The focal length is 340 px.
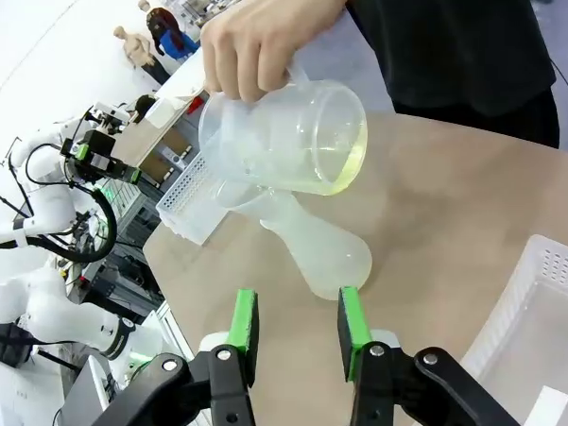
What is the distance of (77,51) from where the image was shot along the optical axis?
11.068 ft

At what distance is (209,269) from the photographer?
702 millimetres

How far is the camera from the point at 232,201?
1.159 feet

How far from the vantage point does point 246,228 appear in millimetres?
704

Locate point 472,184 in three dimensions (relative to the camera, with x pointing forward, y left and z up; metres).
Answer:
(0.442, -0.270, 0.042)

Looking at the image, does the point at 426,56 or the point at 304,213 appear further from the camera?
the point at 426,56

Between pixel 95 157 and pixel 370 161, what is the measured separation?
473 millimetres

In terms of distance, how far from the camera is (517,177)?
40.0cm

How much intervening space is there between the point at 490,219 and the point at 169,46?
3698 millimetres

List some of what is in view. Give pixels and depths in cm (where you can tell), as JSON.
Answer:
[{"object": "flask", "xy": [325, 250], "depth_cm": 41.4}, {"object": "liquid", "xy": [330, 187]}, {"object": "beaker", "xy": [291, 141]}]

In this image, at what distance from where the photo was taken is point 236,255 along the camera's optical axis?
0.672 meters

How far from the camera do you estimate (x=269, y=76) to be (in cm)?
23.8

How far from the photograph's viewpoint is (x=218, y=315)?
1.974ft

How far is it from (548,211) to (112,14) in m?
4.710

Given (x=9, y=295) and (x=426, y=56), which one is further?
(x=9, y=295)

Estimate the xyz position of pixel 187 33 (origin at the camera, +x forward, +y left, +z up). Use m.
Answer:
(3.685, 1.171, 2.198)

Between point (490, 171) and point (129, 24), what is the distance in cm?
457.6

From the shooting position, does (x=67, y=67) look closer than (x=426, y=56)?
No
